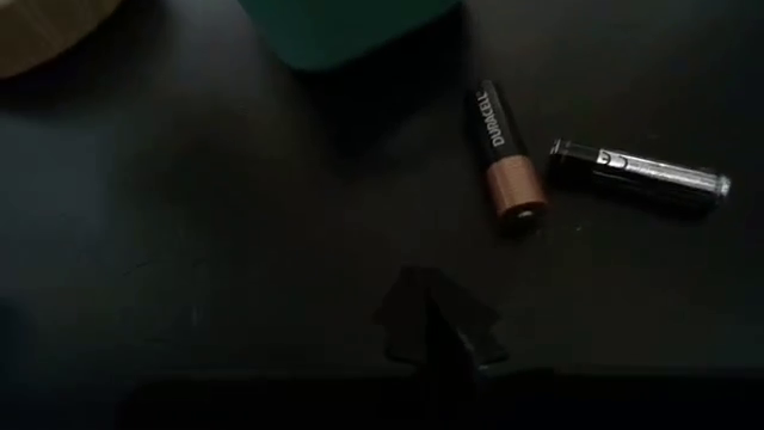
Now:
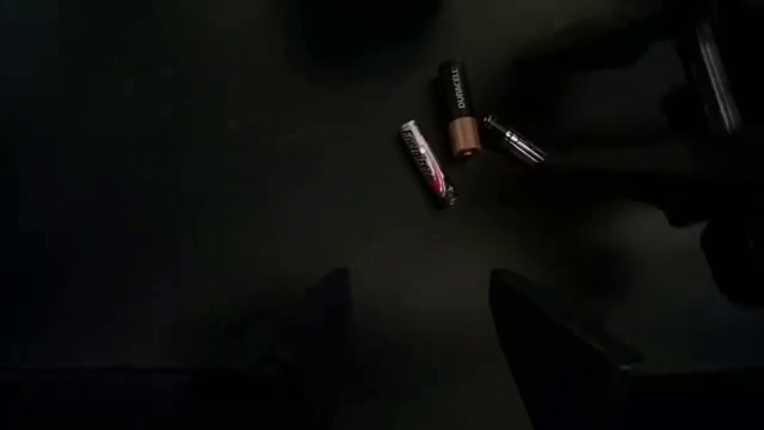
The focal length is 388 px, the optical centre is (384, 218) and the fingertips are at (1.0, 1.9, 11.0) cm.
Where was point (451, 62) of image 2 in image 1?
[477, 86]
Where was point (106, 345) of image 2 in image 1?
out of view
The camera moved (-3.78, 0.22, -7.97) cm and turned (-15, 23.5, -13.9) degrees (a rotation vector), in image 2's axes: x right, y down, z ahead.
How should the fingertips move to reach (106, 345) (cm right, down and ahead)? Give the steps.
Match in image 1: out of view, so can't triangulate
Depth ≈ 14.4 cm
Right of the camera = (x - centre x) · depth / focal length = (106 - 384) · 14.4 / 388 = -10.3 cm
Down from the camera = (y - centre y) · depth / focal length = (345 - 218) · 14.4 / 388 = 4.7 cm
From the fingertips = (right, down, depth) - fingertips = (-10.3, 4.7, 14.4) - (1.0, 1.9, 11.0) = (-11.3, 2.8, 3.4) cm
Between the fingers? no
